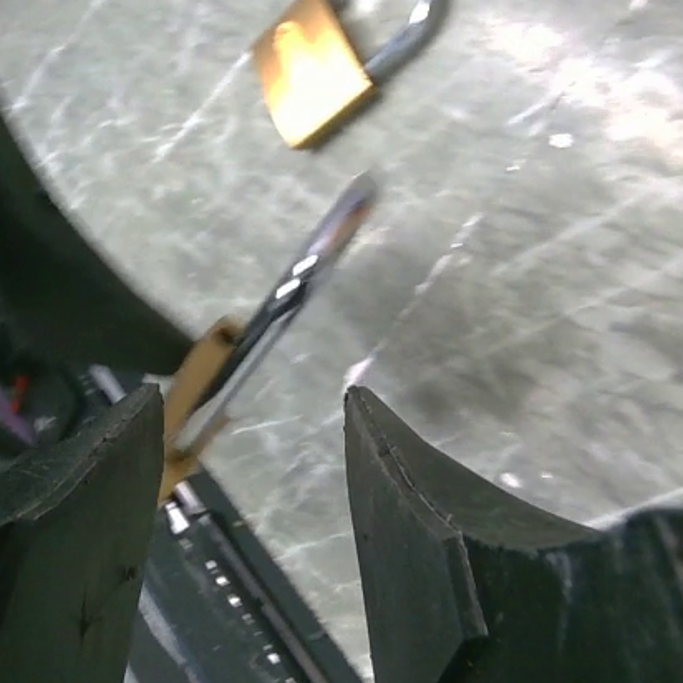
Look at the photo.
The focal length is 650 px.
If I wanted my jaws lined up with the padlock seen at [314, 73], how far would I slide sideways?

Right 2.2 centimetres

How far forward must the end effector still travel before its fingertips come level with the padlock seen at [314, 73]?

21.4 centimetres

